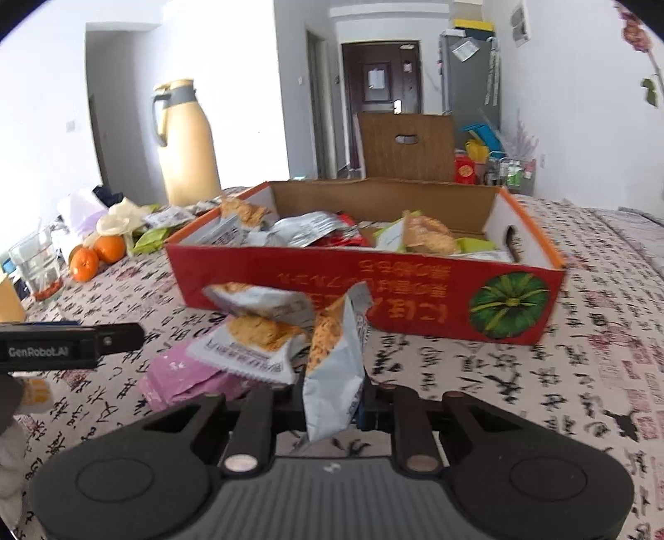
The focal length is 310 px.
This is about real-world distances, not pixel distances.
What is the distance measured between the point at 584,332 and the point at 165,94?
820mm

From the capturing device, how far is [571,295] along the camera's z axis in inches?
10.03

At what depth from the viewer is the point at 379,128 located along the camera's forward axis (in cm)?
105.0

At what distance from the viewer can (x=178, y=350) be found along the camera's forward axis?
0.20 m

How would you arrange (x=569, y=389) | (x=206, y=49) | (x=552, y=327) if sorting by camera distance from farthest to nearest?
1. (x=206, y=49)
2. (x=552, y=327)
3. (x=569, y=389)

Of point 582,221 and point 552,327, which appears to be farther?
point 582,221

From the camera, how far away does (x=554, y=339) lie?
20.7 centimetres

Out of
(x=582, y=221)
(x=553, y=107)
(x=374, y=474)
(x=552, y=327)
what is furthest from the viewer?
(x=553, y=107)

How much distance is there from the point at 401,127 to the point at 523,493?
1256mm

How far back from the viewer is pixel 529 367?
7.41 inches

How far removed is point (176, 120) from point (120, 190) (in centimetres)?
390.0

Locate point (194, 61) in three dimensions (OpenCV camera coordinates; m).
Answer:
(-1.395, -2.396, 2.168)

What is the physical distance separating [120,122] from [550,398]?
4427mm

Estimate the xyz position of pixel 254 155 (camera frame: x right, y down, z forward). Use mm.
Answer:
(-751, -1378, 2659)

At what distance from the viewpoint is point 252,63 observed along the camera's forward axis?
212.8 cm

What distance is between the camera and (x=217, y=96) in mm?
2364

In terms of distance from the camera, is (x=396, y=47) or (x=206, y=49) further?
(x=396, y=47)

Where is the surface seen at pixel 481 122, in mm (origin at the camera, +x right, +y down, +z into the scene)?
(1418, -1697, 2347)

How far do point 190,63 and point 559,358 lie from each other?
3543 mm

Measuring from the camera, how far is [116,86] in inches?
94.76

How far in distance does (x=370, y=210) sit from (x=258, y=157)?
2.67 meters

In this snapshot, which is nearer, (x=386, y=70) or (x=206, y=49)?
(x=206, y=49)

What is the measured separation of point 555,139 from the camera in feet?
3.96
